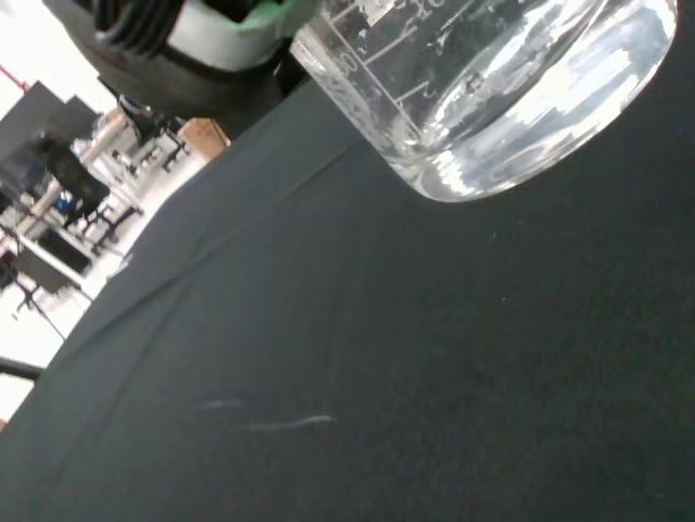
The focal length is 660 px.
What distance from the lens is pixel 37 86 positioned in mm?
5321

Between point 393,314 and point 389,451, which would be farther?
point 393,314

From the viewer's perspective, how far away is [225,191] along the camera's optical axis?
0.693 metres

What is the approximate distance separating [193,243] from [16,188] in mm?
5110

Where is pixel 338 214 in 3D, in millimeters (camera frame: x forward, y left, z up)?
(412, 7, 30)

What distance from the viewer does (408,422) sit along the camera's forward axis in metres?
0.224

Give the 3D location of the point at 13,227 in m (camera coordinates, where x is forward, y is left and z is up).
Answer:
(4.844, 2.433, 0.249)

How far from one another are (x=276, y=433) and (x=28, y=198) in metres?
5.542

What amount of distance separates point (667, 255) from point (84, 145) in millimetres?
5769

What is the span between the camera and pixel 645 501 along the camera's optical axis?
149 mm

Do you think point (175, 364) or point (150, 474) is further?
point (175, 364)

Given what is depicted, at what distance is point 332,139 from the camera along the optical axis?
54.6 centimetres

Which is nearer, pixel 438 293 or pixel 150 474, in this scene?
pixel 438 293

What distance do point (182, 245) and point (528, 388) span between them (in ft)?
1.675

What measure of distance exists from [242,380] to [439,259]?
12.4 cm

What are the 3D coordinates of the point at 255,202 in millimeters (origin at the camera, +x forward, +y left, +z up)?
(577, 82, 52)

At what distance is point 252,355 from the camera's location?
0.353m

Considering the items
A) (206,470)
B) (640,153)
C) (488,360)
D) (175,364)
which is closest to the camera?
(488,360)

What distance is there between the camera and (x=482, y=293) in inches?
9.70

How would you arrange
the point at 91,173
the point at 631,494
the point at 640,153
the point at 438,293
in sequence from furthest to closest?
the point at 91,173 → the point at 438,293 → the point at 640,153 → the point at 631,494

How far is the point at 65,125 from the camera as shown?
541.3 centimetres

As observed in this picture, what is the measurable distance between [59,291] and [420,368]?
203.16 inches

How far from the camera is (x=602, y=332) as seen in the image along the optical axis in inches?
7.56
